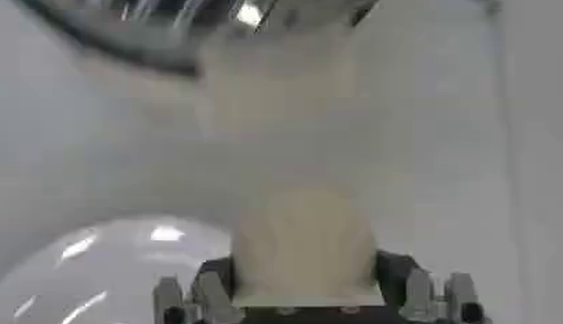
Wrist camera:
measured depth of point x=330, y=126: 41.7 cm
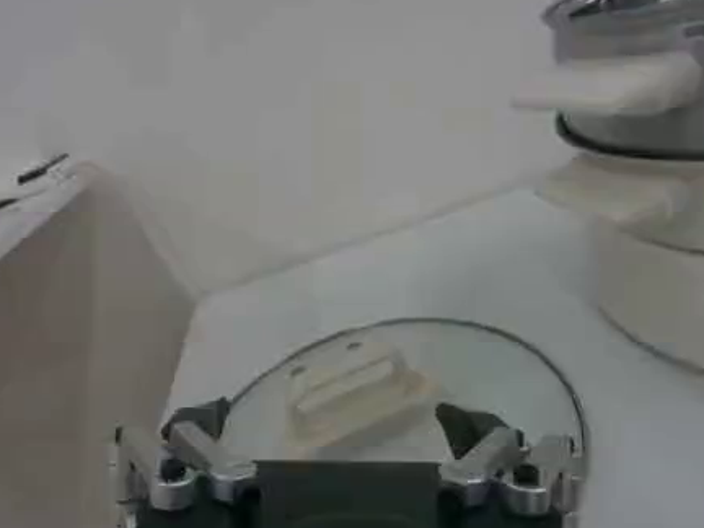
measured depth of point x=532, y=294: 48.3 cm
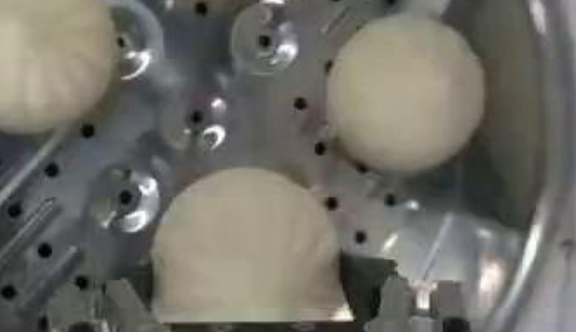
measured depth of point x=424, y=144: 26.2 cm
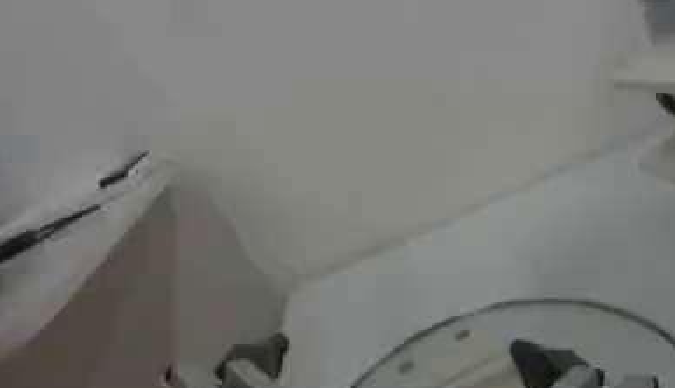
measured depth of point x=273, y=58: 63.2 cm
